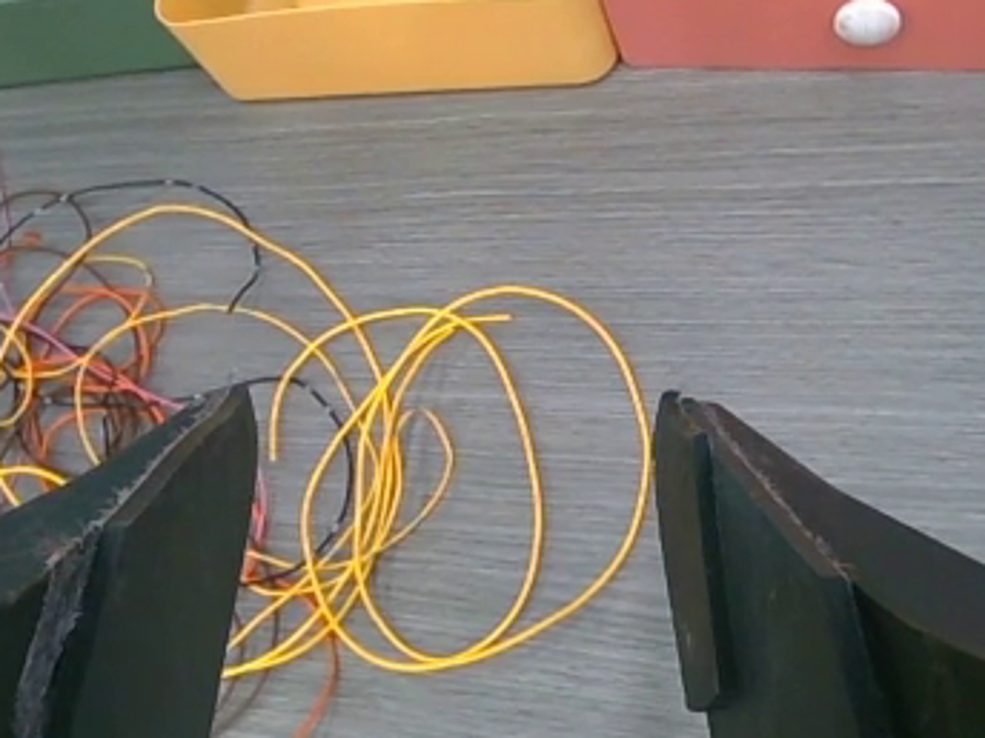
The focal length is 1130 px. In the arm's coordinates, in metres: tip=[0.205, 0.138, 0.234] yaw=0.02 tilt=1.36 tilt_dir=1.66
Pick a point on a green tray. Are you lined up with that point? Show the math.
Green tray: pixel (93, 24)
Where the gripper would land if it went straight down: (706, 675)
Offset right in the image ≈ -0.232 m
Offset up in the image ≈ 0.274 m
Image right, in the arm's axes = (cos(yaw), sin(yaw)) = (cos(0.02), sin(0.02)) = (1.000, 0.020)
Image up, in the arm's axes = (-sin(yaw), cos(yaw)) = (-0.020, 1.000)
Move = offset right × image right + offset up × image up = -0.232 × (1.000, 0.020) + 0.274 × (-0.020, 1.000) = (-0.237, 0.269) m
Goal = tip + move = (0.205, 0.138) + (-0.237, 0.269) = (-0.032, 0.407) m
Length of the move = √((-0.237)² + 0.269²) = 0.359 m
Lined up (within 0.02 m)? 0.359 ≥ 0.02, so no
